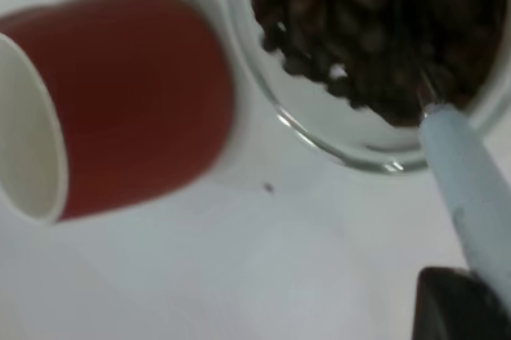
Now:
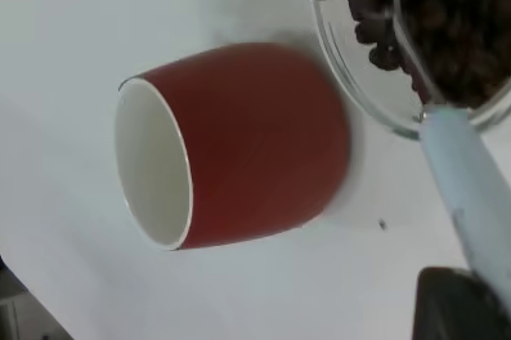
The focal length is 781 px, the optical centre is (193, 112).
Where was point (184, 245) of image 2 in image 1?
[58, 220]
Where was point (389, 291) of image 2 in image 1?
[274, 255]
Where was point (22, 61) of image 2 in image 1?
out of view
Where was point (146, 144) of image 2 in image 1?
[9, 104]
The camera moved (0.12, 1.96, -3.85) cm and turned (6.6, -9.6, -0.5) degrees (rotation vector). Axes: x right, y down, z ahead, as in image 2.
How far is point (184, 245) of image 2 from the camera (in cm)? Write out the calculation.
In image 1: (58, 220)
Lens distortion: small
Without the rotation = (58, 220) rotated by (-6.6, 9.6, 0.5) degrees = (187, 311)
Parallax in y = 311 - 245 = 66 px
Pixels from centre = 311 - 112 = 199 px
Depth = (focal length * move down - pixels from centre * move ahead) / parallax = (781 * 1.96 - 199 * (-3.85)) / 66 = (1530.76 - (-766.15)) / 66 = 2296.91 / 66 = 34.8 cm
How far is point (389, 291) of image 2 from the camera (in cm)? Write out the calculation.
In image 1: (274, 255)
Lens distortion: small
Without the rotation = (274, 255) rotated by (-6.6, 9.6, 0.5) degrees = (413, 358)
Parallax in y = 358 - 291 = 67 px
Pixels from centre = 358 - 112 = 246 px
Depth = (focal length * move down - pixels from centre * move ahead) / parallax = (781 * 1.96 - 246 * (-3.85)) / 67 = (1530.76 - (-947.1)) / 67 = 2477.86 / 67 = 37.0 cm
